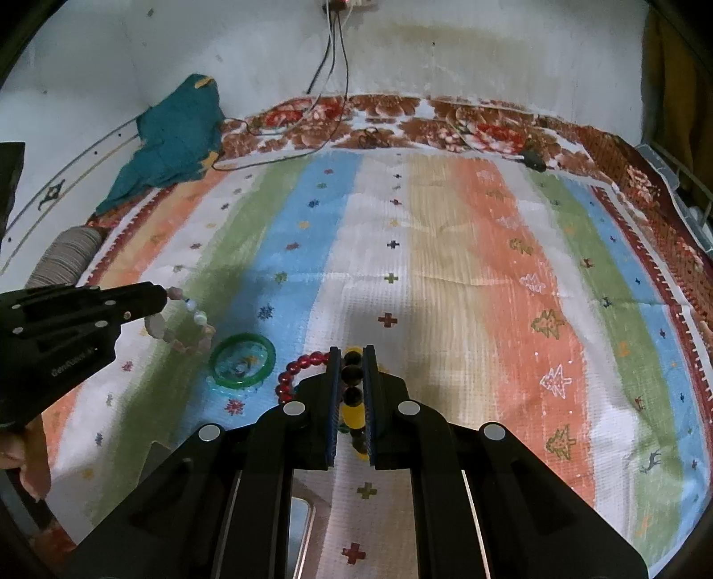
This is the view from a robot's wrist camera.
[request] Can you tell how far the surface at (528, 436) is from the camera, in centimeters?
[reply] 19.2 centimeters
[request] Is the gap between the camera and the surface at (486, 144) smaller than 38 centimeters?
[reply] no
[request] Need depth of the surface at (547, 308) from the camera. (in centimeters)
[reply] 27.6 centimeters
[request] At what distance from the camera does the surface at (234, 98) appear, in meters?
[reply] 0.784 meters
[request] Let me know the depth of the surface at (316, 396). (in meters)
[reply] 0.087 meters
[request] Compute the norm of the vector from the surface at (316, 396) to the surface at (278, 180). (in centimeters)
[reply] 54.3 centimeters
